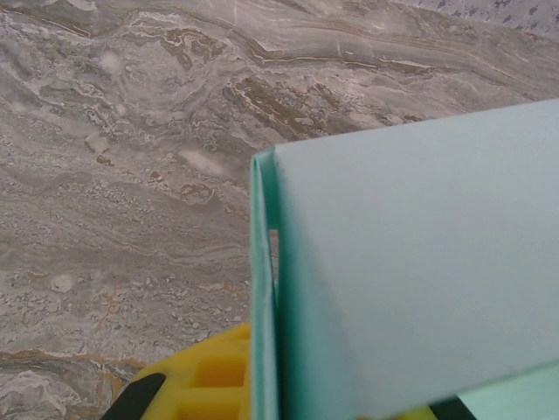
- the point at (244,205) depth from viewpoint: 0.241 m
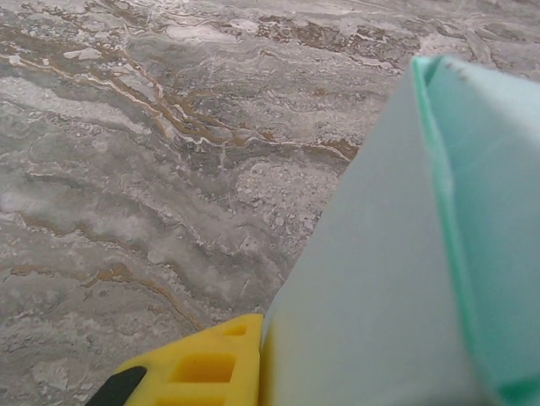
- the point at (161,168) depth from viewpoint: 0.146 m
